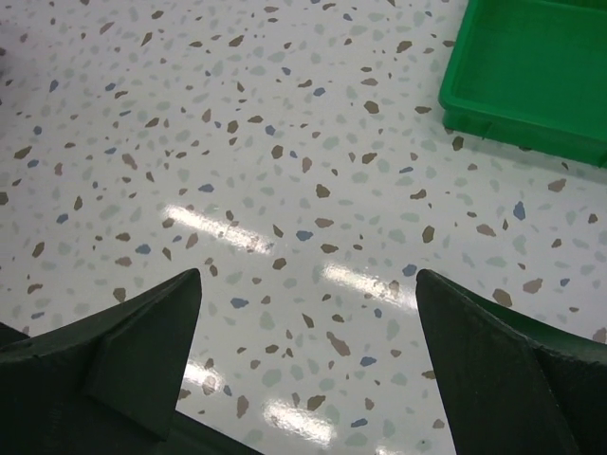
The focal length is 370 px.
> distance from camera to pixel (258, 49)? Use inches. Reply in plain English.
The distance between the lens and pixel (258, 49) is 20.0 inches.
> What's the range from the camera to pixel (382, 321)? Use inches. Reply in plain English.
In camera coordinates, pixel (382, 321) has a depth of 15.2 inches.
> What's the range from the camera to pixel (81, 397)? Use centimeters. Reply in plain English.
Looking through the camera, pixel (81, 397) is about 7.2 centimeters away.
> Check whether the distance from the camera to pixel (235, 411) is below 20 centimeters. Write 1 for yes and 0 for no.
0
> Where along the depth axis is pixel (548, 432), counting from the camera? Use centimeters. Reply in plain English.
Looking through the camera, pixel (548, 432) is about 6.8 centimeters away.
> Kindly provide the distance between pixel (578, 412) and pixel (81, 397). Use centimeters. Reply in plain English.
Straight-line distance, pixel (578, 412) to pixel (81, 397): 8.9 centimeters.
